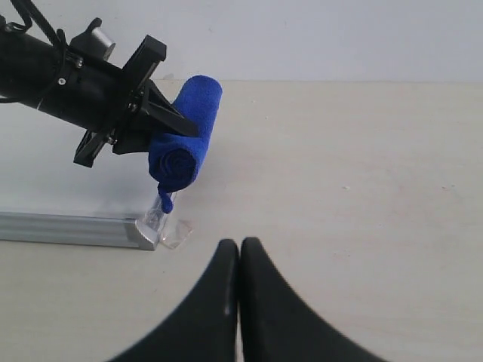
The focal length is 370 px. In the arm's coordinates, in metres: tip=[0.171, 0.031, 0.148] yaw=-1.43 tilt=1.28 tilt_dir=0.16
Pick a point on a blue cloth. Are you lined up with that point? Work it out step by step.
Blue cloth: pixel (176, 156)
Where the gripper would land if lowered straight down: below the picture
Gap right in the picture ~ -0.058 m
Gap up in the picture ~ 0.192 m
Picture right, in the arm's axes = (cos(yaw), sin(yaw)) = (cos(-1.43), sin(-1.43)) = (0.140, -0.990)
Picture up, in the arm's axes = (-sin(yaw), cos(yaw)) = (0.990, 0.140)
Move = gap right * picture right + gap up * picture up = -0.058 * (0.140, -0.990) + 0.192 * (0.990, 0.140) = (0.182, 0.084) m
Goal = tip + move = (0.171, 0.031) + (0.182, 0.084) = (0.353, 0.115) m
Length of the move = sqrt(0.182**2 + 0.084**2) = 0.200 m
Lined up (within 0.02 m)? 0.200 >= 0.02, so no
